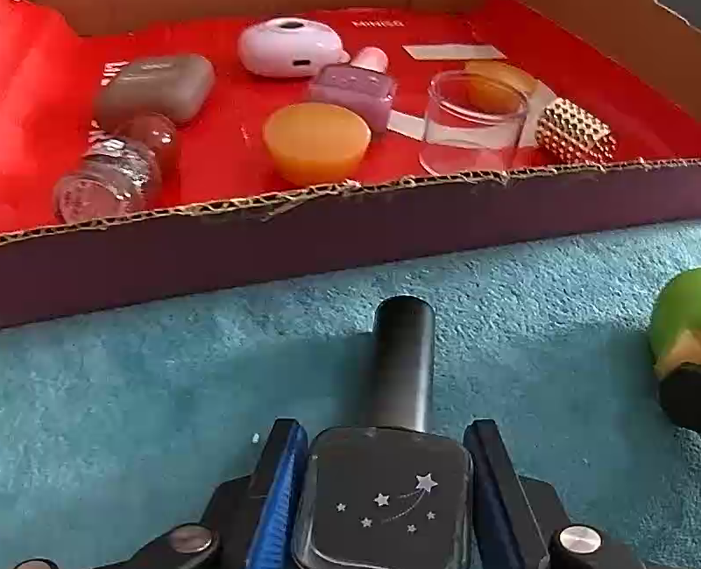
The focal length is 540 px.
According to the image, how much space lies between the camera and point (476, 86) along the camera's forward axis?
245 millimetres

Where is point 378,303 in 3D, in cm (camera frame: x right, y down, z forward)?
(0.8, 0.6, 16.0)

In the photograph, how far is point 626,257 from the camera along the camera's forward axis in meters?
0.186

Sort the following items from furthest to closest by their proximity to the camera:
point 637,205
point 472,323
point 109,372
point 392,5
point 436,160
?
1. point 392,5
2. point 436,160
3. point 637,205
4. point 472,323
5. point 109,372

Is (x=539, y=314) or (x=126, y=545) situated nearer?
(x=126, y=545)

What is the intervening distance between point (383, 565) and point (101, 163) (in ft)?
0.444

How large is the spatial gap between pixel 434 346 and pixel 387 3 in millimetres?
299

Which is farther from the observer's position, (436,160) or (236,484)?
(436,160)

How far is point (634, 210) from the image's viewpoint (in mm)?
183

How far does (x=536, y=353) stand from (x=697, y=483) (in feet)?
0.203

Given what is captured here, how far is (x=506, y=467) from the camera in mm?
97

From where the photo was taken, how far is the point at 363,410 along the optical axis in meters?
0.120

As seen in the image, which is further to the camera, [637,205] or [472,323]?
[637,205]

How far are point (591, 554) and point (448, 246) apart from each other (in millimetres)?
116

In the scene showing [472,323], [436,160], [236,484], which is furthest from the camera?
[436,160]

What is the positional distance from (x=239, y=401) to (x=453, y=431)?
0.177ft

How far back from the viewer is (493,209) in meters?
0.154

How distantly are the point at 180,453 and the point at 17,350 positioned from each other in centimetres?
6.2

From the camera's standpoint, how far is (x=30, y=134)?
0.204m

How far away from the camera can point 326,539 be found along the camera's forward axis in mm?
92

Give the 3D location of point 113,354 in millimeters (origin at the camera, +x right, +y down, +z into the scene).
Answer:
(-65, 19, 138)

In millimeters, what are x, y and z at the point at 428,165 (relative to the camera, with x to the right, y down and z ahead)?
(31, -48, 211)

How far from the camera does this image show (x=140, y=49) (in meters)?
0.287
